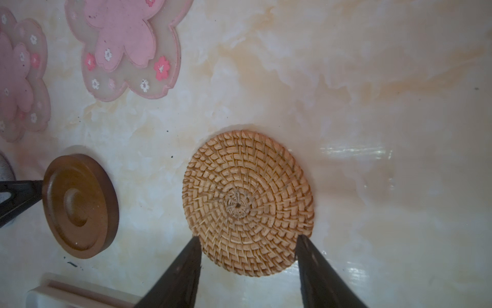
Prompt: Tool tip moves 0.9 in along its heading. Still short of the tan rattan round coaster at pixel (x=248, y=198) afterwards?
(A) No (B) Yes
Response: B

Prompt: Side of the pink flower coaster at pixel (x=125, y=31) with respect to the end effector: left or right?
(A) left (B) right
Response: A

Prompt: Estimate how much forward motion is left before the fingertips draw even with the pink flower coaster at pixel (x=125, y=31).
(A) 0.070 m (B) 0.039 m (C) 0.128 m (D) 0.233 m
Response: C

